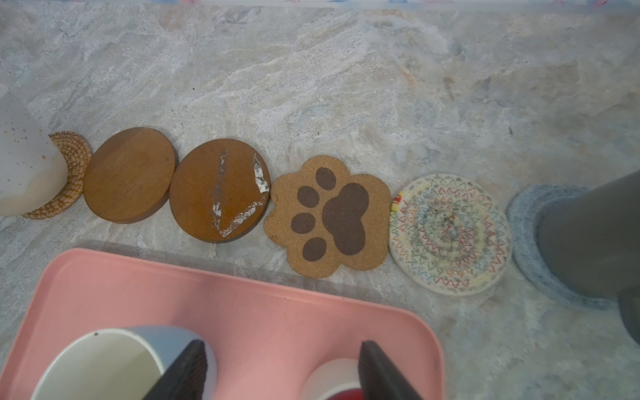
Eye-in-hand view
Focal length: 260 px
[INFO] estimated depth of the tan rattan coaster at pixel x=69, y=165: 11 inches
[INFO] estimated 3D distance, the cream woven coaster at pixel x=448, y=234 to the paw-print coaster at pixel x=328, y=218: 4 inches
[INFO] the cream woven coaster at pixel x=448, y=234 distance to camera: 10 inches
